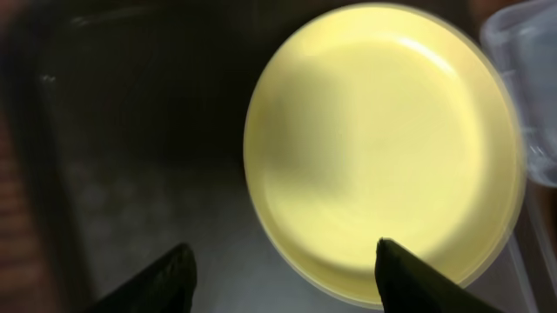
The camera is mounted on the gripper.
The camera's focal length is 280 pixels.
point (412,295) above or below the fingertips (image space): below
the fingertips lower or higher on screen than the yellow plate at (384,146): lower
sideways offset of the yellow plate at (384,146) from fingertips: right 7.5 centimeters
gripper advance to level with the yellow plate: 11.4 centimeters
